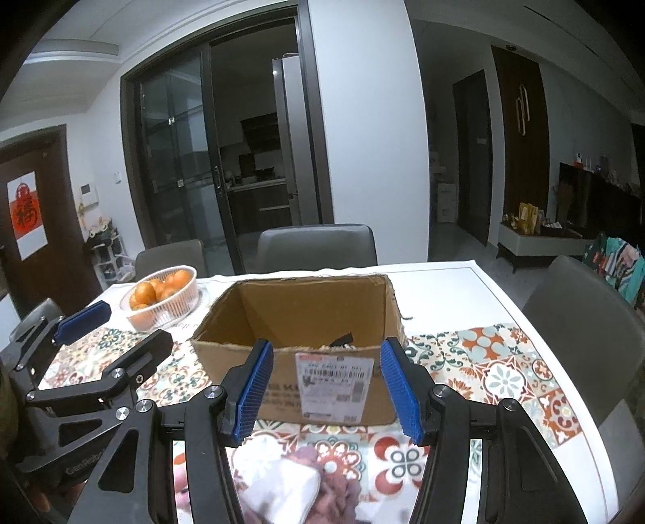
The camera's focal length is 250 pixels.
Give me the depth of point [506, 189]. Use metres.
About 1.833 m.

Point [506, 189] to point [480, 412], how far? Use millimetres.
Roughly 2612 mm.

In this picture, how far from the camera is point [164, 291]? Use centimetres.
Its depth is about 57.0 cm.

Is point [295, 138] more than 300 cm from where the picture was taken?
no

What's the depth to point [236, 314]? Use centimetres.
Somewhere near 35.7 cm.

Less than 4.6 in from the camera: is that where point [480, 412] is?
yes

